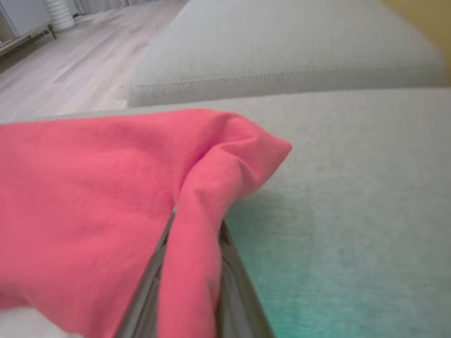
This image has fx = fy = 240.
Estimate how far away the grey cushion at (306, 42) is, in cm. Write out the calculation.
Real size ≈ 48.8 cm
Edge pixels: (146, 53), (422, 35)
Size in the image = √((422 − 146)² + (53 − 35)²) = 277 px
Depth = focal length × real size ÷ size in the image = 240 × 48.8 ÷ 277 = 42.3 cm
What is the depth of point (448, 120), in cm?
18.2
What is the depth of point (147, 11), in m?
2.456
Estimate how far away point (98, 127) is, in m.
0.134
